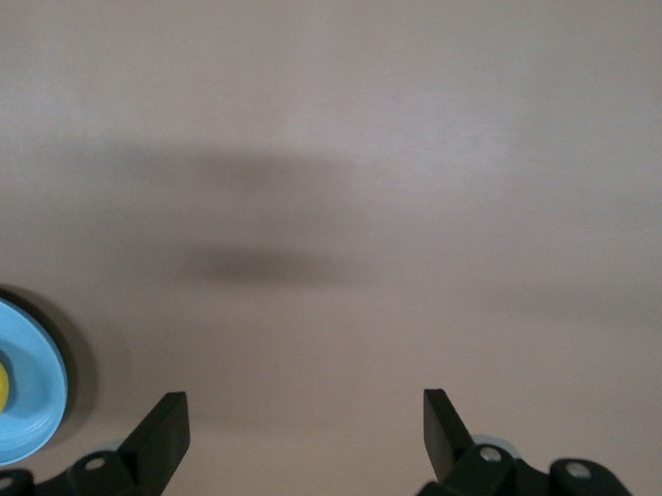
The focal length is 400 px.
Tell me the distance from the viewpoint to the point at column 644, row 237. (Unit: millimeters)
385 mm
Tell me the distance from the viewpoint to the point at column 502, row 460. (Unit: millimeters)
101 mm
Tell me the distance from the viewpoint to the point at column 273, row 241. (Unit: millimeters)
390 mm
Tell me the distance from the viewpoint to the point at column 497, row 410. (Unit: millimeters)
431 mm
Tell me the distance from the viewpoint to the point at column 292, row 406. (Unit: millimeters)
432 mm
